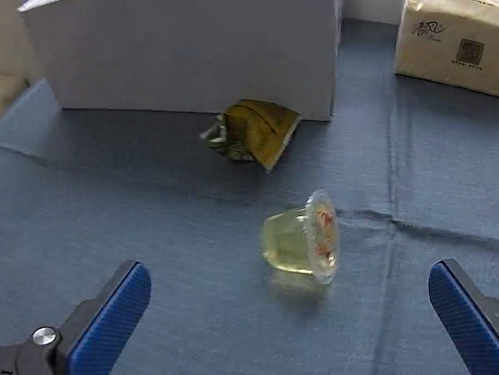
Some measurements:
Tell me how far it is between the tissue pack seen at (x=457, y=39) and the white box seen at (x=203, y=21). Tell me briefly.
That's roughly 21 centimetres.

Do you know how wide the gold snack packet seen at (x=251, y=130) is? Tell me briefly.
I'd put it at 5 centimetres.

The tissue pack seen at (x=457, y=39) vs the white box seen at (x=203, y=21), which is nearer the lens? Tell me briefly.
The white box is nearer the lens.

